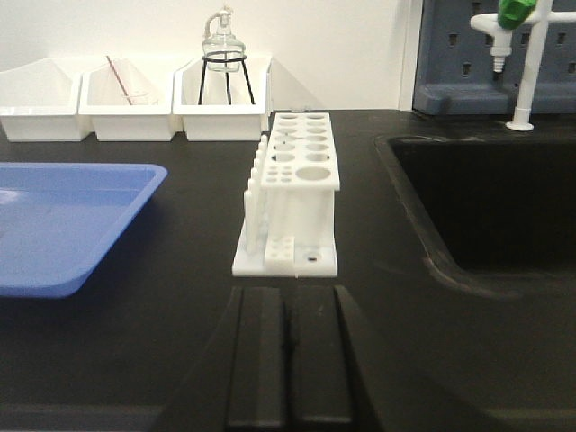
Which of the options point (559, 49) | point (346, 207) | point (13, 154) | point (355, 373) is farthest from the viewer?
point (559, 49)

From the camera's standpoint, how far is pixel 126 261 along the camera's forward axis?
0.450 meters

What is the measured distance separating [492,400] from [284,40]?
77.7 centimetres

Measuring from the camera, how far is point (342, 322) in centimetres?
9.8

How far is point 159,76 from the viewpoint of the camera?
0.932 m

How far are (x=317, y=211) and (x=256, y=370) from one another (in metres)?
0.348

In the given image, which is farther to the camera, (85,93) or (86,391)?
(85,93)

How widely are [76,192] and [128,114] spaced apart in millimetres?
201

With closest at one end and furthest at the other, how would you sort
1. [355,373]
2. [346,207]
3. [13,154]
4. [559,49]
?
[355,373] < [346,207] < [13,154] < [559,49]

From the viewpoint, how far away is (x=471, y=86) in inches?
35.31

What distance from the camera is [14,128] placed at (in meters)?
0.779

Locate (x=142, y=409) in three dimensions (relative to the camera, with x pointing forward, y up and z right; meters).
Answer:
(0.297, -0.138, -0.096)

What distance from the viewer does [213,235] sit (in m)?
0.494

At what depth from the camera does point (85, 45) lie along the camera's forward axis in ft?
3.026

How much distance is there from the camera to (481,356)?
33.2 cm

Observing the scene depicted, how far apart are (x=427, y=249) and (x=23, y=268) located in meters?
0.403

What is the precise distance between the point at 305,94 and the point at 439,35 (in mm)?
285

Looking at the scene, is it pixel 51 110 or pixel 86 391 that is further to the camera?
pixel 51 110

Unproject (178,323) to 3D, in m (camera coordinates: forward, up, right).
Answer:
(0.368, -0.100, -0.090)

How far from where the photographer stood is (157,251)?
1.527 feet

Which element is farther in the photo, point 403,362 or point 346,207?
point 346,207

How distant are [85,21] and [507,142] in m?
0.832

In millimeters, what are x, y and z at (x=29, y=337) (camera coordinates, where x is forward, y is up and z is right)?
(355, -108, -205)
